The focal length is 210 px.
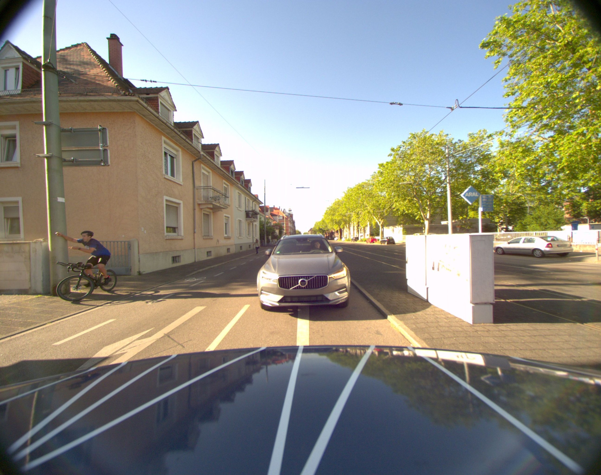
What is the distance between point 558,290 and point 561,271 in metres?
4.68

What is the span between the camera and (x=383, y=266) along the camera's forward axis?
10.4 m

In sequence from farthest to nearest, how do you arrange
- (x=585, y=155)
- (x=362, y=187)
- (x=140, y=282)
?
1. (x=362, y=187)
2. (x=585, y=155)
3. (x=140, y=282)

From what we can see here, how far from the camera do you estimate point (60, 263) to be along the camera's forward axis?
589 cm

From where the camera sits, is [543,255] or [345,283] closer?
[345,283]

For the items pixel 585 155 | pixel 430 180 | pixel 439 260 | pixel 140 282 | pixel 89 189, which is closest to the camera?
pixel 439 260

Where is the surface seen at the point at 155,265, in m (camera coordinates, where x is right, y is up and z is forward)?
(-7.11, -1.26, 10.27)

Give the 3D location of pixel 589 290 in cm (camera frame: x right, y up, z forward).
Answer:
(747, -132, 548)

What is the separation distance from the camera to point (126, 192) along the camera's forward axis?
9.21 m

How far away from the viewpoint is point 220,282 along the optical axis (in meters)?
8.56

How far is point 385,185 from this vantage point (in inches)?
1061

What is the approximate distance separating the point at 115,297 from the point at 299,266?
244 inches

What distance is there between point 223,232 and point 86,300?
1372 centimetres

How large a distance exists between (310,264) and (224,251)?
16167 mm

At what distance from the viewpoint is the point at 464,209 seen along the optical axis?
146ft

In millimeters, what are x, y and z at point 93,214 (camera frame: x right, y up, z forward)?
(-9111, 1085, 9215)

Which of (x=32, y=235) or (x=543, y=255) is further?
(x=543, y=255)

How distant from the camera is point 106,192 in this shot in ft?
30.2

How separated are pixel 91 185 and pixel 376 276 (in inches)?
497

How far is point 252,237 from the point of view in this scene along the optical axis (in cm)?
2973

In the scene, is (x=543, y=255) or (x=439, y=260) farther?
(x=543, y=255)

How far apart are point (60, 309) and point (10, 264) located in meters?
2.24

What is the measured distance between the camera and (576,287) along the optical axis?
19.2 ft
